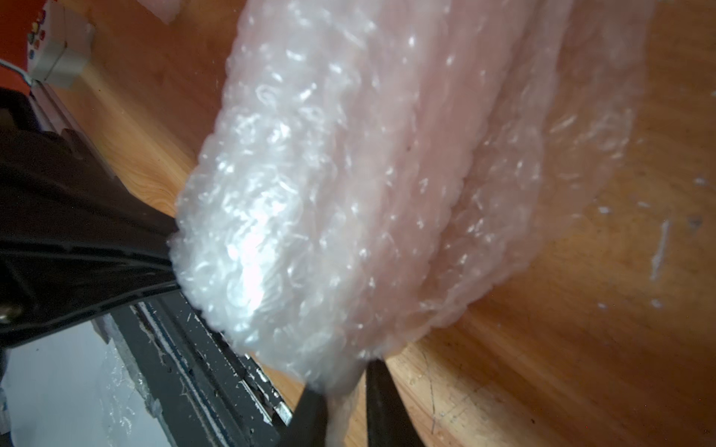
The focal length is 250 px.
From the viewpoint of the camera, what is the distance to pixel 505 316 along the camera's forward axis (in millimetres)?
111

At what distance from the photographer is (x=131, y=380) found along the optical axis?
243 millimetres

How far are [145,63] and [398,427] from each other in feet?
1.159

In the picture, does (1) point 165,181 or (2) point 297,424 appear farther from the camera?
(1) point 165,181

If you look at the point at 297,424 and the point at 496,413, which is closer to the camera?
the point at 297,424

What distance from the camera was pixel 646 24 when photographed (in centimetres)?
8.7

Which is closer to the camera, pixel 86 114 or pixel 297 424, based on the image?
pixel 297 424

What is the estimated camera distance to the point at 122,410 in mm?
248

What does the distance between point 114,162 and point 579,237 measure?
40.1cm

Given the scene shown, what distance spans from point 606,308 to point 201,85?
0.288 meters

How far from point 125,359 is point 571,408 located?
35.2 centimetres

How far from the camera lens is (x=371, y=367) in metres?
0.080

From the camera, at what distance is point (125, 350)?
0.817ft

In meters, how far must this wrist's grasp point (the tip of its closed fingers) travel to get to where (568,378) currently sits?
0.089

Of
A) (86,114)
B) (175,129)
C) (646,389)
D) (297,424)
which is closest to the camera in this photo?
(297,424)

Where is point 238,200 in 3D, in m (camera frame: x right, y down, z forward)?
(-0.029, -0.004, 0.066)

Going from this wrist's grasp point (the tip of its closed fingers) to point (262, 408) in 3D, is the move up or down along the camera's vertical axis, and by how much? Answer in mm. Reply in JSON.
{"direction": "down", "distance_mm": 72}

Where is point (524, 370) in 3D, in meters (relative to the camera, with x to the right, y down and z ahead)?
(0.075, 0.061, 0.108)

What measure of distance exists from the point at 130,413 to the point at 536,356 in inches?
13.54

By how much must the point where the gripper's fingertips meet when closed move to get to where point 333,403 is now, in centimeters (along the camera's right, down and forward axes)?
(-0.6, 0.1, -2.1)

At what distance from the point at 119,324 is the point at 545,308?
358mm

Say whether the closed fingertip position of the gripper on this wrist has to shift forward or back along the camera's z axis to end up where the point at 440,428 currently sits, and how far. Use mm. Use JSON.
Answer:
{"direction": "forward", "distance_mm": 26}

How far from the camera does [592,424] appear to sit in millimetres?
98

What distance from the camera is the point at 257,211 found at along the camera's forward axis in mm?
64

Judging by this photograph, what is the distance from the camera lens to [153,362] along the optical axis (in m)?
0.229

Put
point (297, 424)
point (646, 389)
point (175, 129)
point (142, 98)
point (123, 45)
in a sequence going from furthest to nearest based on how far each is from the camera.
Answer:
point (123, 45) > point (142, 98) > point (175, 129) > point (646, 389) > point (297, 424)

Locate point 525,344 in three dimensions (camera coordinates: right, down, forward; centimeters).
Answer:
(7.6, 5.1, 10.8)
